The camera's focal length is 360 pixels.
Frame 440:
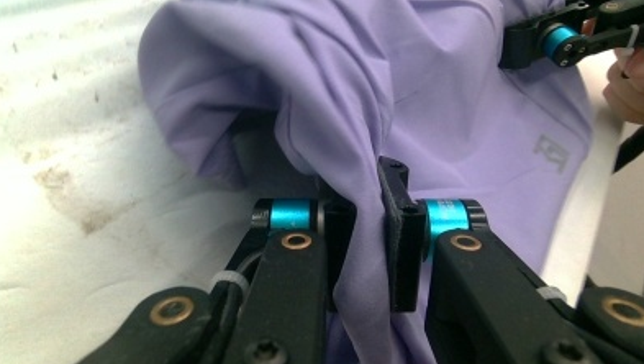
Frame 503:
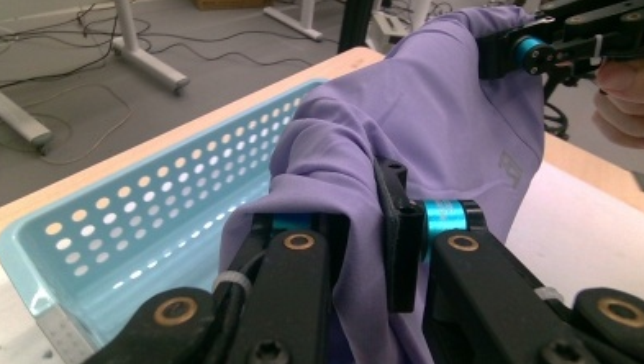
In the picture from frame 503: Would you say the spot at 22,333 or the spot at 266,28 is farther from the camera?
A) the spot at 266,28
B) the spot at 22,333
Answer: A)
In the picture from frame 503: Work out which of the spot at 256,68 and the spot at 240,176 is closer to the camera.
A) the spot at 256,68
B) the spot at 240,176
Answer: B)
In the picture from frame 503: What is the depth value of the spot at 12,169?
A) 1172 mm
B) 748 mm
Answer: A)
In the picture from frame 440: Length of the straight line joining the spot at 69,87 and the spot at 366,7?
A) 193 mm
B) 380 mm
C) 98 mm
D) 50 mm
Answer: C)
